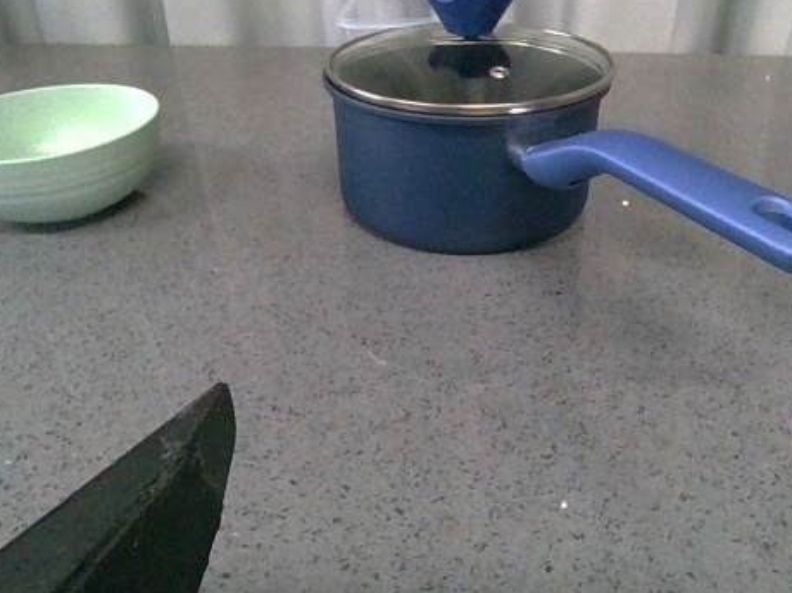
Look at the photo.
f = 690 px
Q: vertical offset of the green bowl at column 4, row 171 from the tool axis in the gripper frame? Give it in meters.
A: 0.078 m down
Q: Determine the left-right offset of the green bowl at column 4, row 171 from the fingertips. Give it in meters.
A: 0.247 m to the left
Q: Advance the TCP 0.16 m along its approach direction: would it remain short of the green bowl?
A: Yes
